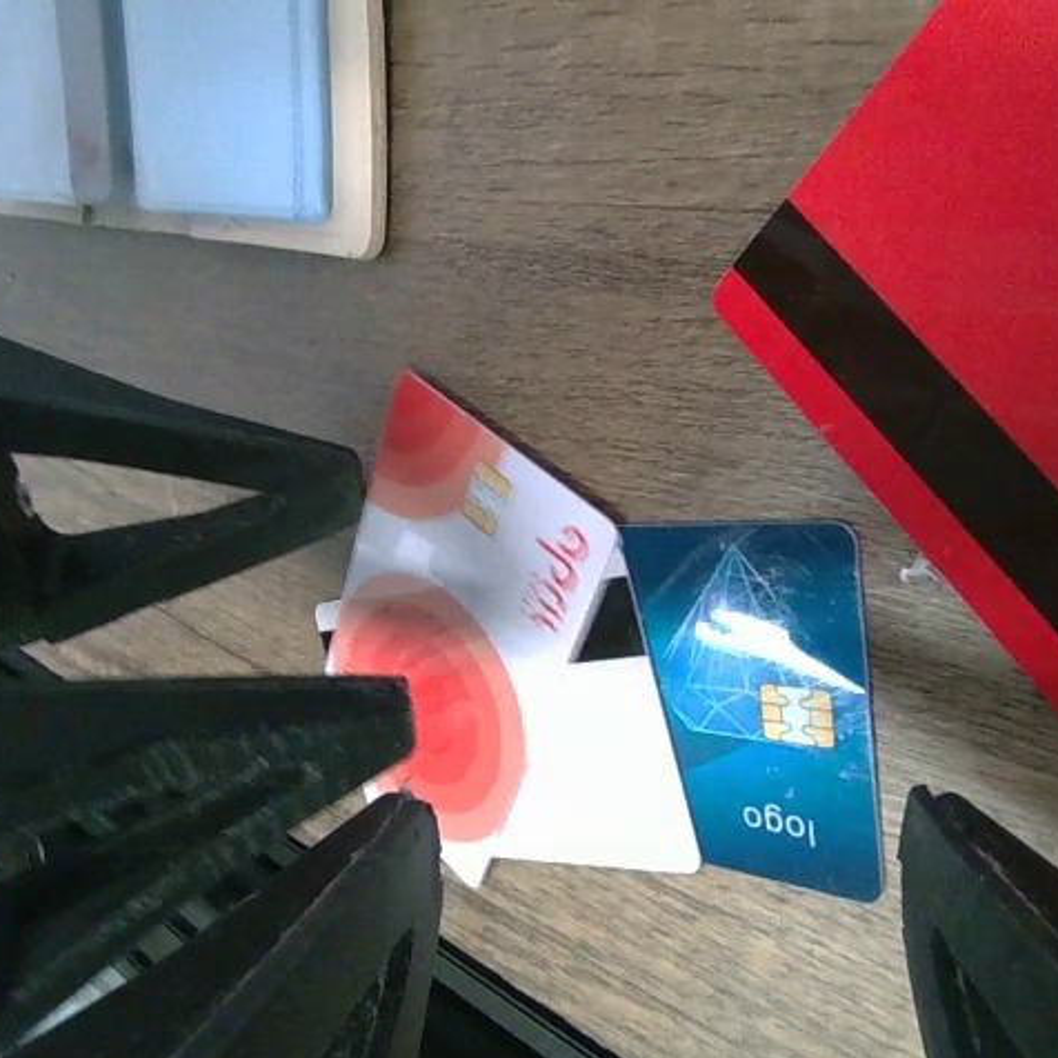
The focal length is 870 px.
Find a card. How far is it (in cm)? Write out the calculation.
Position in the image: (752, 605)
Edge pixels: (738, 525), (771, 877)
Apparent size = sqrt((771 - 738)^2 + (877 - 525)^2) = 354 px
Actual size ≈ 5.3 cm
Depth = focal length * actual size / apparent size = 870 * 5.3 / 354 = 13.0 cm
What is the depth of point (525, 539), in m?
0.144
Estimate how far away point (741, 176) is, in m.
0.111
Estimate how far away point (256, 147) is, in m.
0.158
